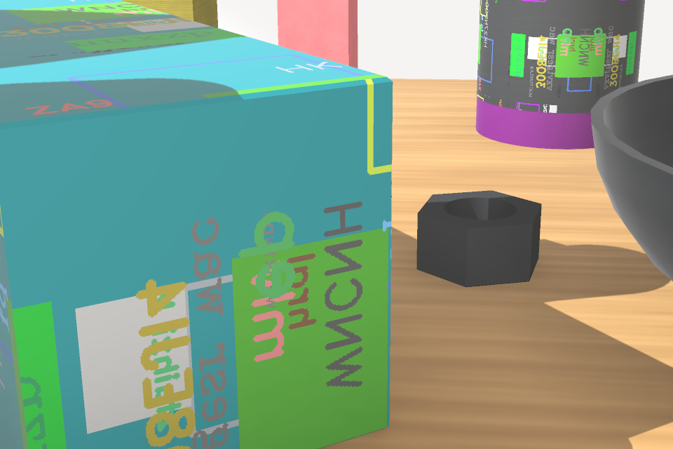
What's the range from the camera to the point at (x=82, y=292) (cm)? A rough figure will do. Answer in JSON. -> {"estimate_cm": 17}
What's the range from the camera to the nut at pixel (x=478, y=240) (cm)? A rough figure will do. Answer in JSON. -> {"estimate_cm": 28}
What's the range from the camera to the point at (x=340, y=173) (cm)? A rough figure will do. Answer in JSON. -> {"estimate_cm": 19}
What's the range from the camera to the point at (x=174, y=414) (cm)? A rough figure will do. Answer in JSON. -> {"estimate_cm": 19}
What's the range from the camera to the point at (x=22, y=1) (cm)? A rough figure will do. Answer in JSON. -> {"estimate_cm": 31}
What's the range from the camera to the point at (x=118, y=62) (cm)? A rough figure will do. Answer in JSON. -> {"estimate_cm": 21}
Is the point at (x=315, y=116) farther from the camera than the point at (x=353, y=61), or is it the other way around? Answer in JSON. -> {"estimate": "point at (x=353, y=61)"}
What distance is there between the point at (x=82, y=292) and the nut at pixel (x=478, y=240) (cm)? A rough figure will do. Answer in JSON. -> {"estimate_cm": 14}
